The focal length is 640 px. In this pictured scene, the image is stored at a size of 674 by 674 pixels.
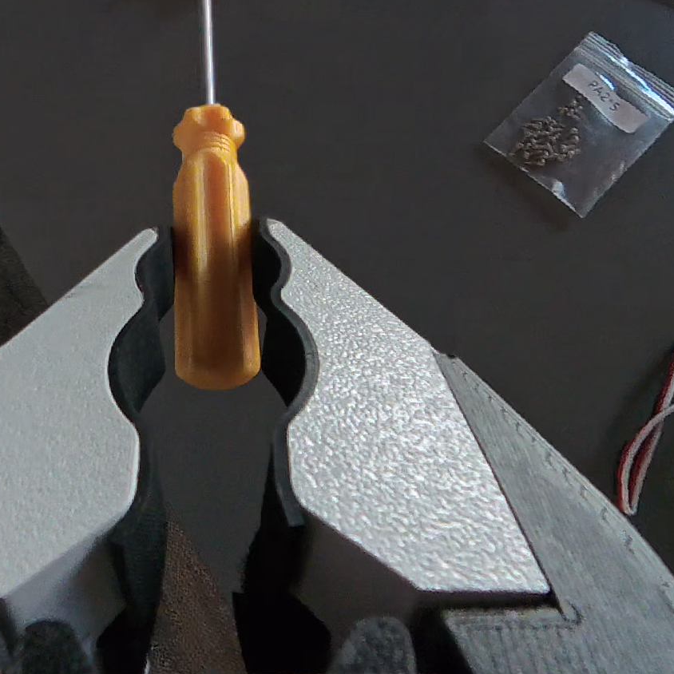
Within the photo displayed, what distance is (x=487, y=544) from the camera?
7.4cm

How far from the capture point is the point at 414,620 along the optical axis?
68mm

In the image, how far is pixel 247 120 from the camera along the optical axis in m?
0.218

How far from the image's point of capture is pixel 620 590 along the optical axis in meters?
0.072

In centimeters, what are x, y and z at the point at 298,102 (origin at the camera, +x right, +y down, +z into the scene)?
(-1.6, -8.4, 22.2)

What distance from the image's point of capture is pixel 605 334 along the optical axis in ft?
0.742

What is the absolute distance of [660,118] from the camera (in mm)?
242

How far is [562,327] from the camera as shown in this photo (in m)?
0.224

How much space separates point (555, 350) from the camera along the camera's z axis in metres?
0.223

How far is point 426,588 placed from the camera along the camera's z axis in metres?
0.069
